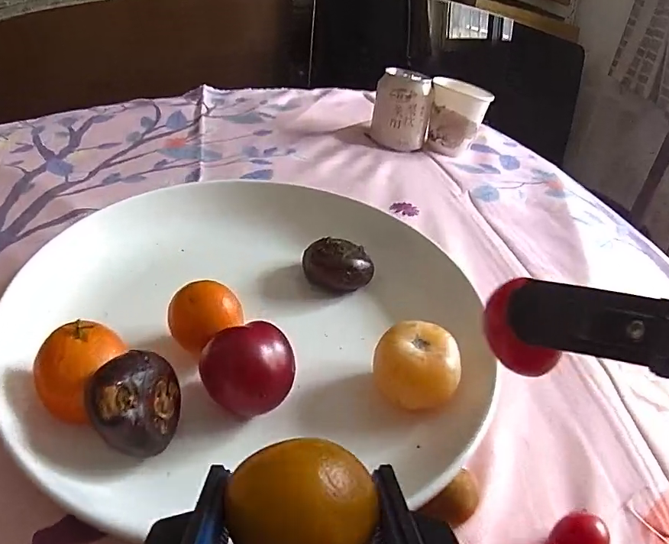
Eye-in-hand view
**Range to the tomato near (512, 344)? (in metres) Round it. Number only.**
0.13

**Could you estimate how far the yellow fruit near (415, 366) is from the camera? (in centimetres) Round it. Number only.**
20

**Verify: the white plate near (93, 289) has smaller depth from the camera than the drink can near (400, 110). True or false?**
True

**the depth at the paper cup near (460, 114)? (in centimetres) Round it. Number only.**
51

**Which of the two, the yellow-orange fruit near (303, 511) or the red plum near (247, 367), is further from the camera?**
red plum

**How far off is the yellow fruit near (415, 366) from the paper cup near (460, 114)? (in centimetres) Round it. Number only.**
40

